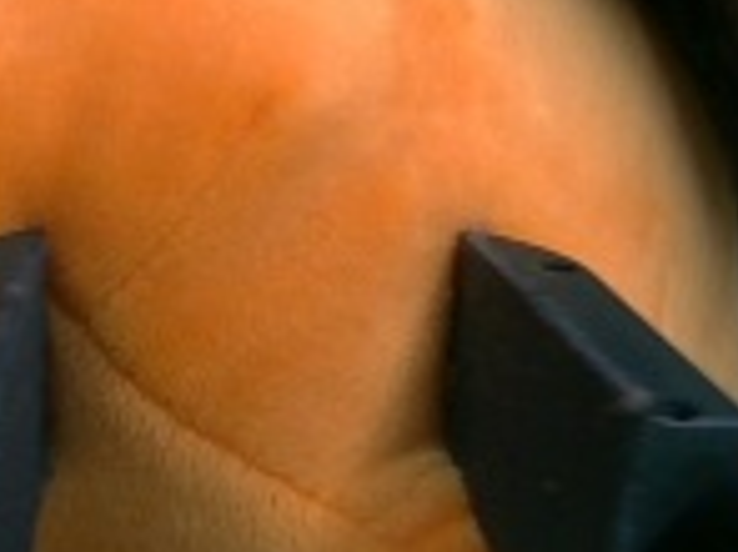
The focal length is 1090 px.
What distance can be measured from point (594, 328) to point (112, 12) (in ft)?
0.152

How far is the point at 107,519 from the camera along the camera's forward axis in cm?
9.6

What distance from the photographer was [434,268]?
9.7cm

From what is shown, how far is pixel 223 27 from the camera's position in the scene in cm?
9.1

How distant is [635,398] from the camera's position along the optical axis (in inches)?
3.00

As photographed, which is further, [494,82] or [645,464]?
[494,82]

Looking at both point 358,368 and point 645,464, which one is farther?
point 358,368

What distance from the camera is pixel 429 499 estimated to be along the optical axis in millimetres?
99

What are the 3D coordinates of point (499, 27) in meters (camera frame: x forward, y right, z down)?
(0.099, 0.011, -0.022)

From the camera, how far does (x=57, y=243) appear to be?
92 millimetres

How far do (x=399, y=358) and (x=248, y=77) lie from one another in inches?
1.08

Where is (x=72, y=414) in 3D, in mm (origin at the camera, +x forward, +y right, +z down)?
(95, -27, 12)

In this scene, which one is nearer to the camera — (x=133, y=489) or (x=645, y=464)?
(x=645, y=464)

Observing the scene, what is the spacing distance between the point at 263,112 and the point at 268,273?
0.044 feet

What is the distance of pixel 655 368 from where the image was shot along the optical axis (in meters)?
0.080

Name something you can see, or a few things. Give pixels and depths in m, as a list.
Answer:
- orange plush toy (223, 218): 0.091 m

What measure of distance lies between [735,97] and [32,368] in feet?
0.259

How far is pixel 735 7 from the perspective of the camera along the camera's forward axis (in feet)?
0.376
